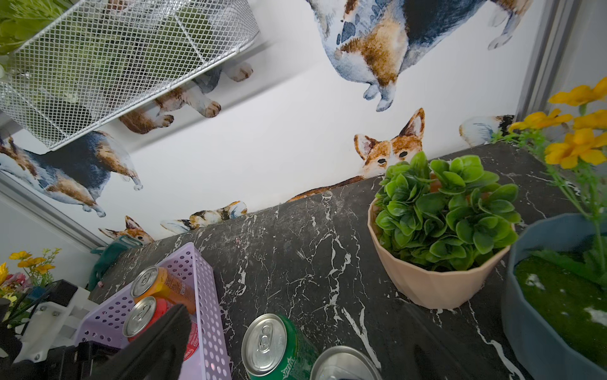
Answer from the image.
By how much, and which way, is the peach pot near <434, 283> off to the side of the gripper?
[a] 14.0 centimetres to the left [b] 14.0 centimetres to the right
Answer: [b] 14.0 centimetres to the right
move needed by the fingertips to reach the green can near <279, 349>, gripper frame
[a] 1.7 centimetres to the left, then 14.9 centimetres up, then 6.9 centimetres forward [b] 1.7 centimetres to the left, then 14.9 centimetres down, then 6.9 centimetres forward
Answer: [b] 1.7 centimetres to the left, then 14.9 centimetres down, then 6.9 centimetres forward
what depth is the peach pot near <434, 283> at
[a] 10.0 centimetres [b] 4.7 centimetres [c] 45.8 centimetres [d] 21.4 centimetres
Answer: [d] 21.4 centimetres
